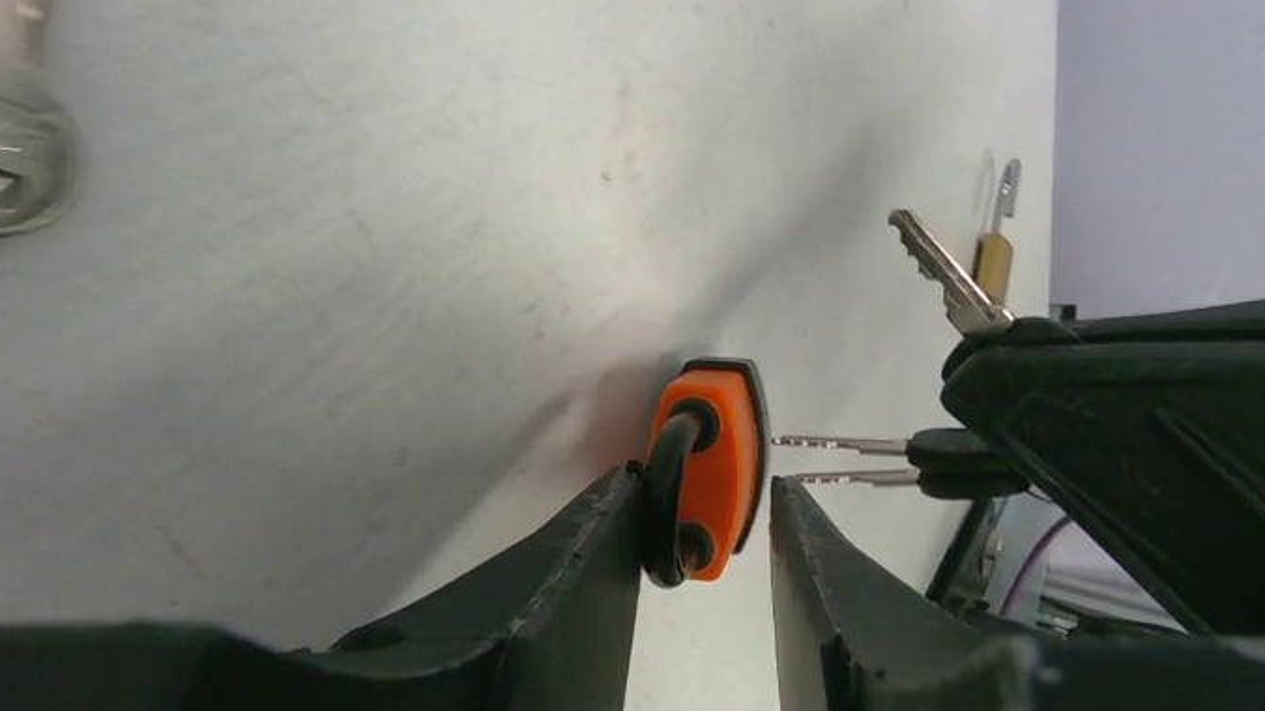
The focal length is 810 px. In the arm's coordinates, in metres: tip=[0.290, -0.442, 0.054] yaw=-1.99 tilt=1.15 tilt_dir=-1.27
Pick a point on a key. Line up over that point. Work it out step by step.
Key: pixel (4, 118)
Going straight down, the gripper lands at: (672, 480)
Error right in the picture ≈ -0.081 m
Error up in the picture ≈ 0.060 m
Picture right, in the arm's axes = (cos(yaw), sin(yaw)) = (cos(-1.99), sin(-1.99)) = (-0.407, -0.913)
Picture up, in the arm's axes = (-sin(yaw), cos(yaw)) = (0.913, -0.407)
Move = error right * picture right + error up * picture up = -0.081 * (-0.407, -0.913) + 0.060 * (0.913, -0.407) = (0.088, 0.050) m
New position = tip + move = (0.290, -0.442) + (0.088, 0.050) = (0.378, -0.392) m
Length of the move = sqrt(0.088^2 + 0.050^2) = 0.101 m
Already lined up (within 0.02 m)? 0.101 >= 0.02, so no
